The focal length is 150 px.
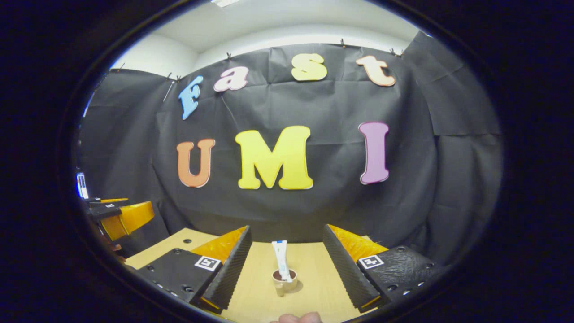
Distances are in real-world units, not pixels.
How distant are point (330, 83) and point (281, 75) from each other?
10.75 inches

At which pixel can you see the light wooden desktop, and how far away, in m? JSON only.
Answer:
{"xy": [309, 269], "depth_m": 0.426}

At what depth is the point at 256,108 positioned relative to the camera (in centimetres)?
65.8

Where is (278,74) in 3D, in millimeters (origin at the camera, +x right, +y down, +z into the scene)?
(-51, -577, 659)

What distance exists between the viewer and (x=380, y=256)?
0.208 ft

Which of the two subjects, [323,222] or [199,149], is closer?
[323,222]

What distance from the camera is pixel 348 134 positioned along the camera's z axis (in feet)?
1.962

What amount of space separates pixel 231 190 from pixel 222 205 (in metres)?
0.109

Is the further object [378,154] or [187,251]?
[378,154]

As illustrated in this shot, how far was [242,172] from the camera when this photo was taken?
0.649 metres

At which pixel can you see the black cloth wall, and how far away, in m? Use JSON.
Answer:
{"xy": [314, 202], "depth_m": 0.601}

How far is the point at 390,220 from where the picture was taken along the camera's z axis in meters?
0.553

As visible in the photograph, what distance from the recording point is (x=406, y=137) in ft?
1.820

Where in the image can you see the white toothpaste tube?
[281,259]

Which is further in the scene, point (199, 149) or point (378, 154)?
point (199, 149)

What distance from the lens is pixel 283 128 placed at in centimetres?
63.7

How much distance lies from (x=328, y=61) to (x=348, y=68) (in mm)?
133

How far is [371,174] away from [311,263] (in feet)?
1.673

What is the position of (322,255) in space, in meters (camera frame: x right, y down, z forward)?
(0.155, 0.460, 0.518)

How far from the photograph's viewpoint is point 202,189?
680 millimetres
